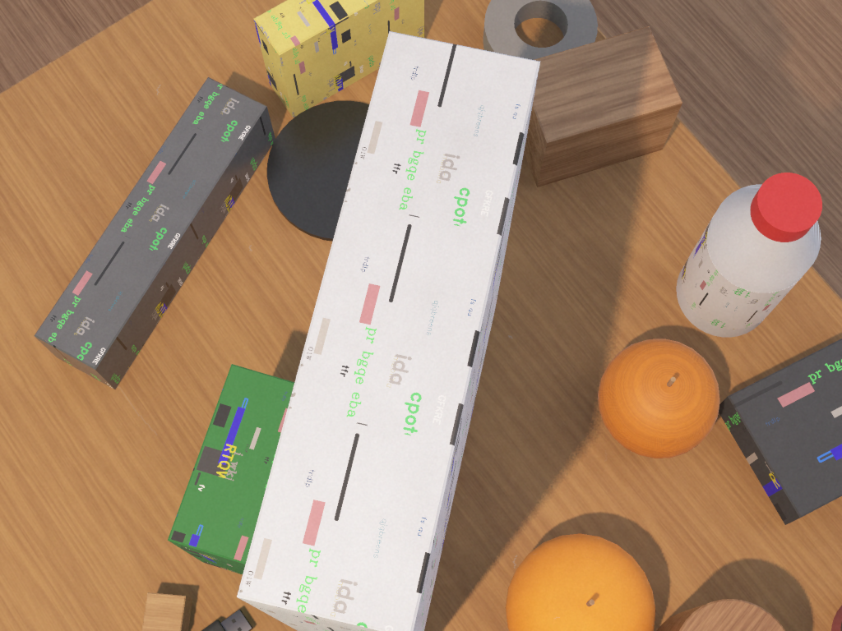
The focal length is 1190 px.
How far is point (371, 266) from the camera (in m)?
0.386
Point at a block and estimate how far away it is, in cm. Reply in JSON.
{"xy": [599, 107], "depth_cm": 64.5}
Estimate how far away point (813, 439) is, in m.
0.621
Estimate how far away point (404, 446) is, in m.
0.368
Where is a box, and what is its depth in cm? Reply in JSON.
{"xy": [329, 43], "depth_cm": 66.0}
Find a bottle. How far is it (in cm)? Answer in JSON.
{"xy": [751, 255], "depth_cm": 57.4}
